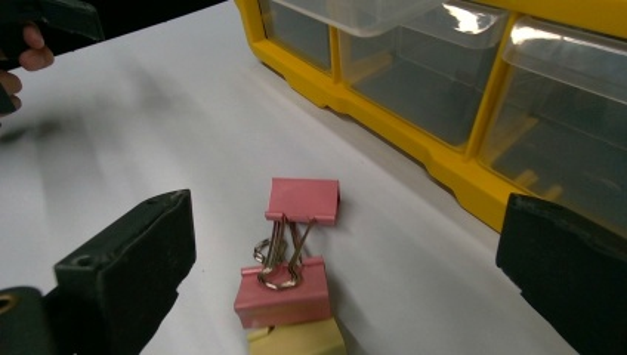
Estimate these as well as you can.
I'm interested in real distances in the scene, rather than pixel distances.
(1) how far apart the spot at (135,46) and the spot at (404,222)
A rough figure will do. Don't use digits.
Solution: Four hundred twenty-seven millimetres
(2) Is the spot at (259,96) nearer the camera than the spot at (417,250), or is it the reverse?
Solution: The spot at (417,250)
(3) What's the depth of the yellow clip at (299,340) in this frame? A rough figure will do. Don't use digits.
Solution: One hundred thirty-nine millimetres
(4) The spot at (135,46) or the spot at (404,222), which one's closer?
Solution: The spot at (404,222)
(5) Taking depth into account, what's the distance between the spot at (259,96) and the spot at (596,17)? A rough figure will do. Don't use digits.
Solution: Two hundred forty-seven millimetres
